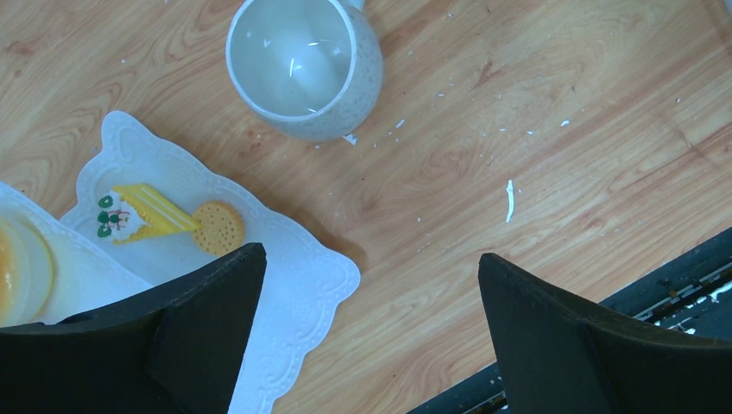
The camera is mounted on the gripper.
- fingertip plane to the white mug at column 303, row 52: 7.6 in
- the white mug at column 303, row 52 left-right offset: Left by 2.2 in
